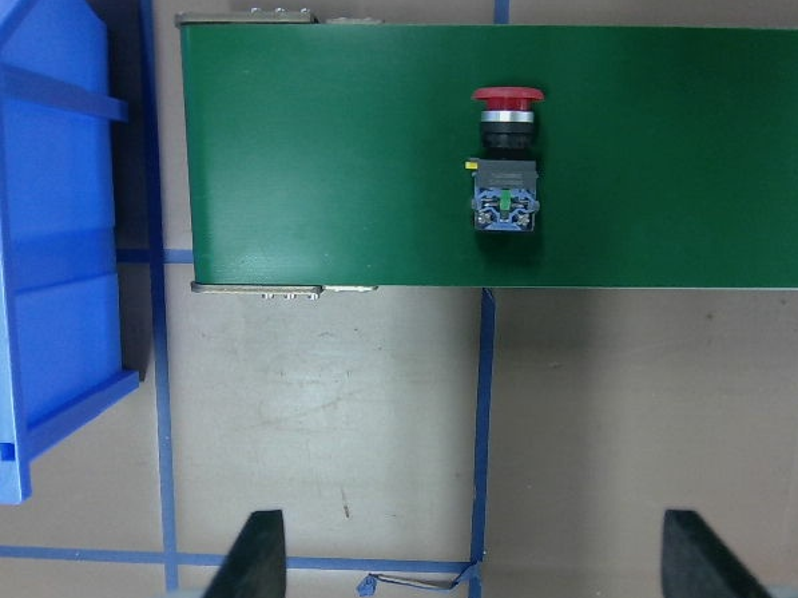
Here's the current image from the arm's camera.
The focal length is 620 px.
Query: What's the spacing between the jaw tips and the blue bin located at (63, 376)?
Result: 325 mm
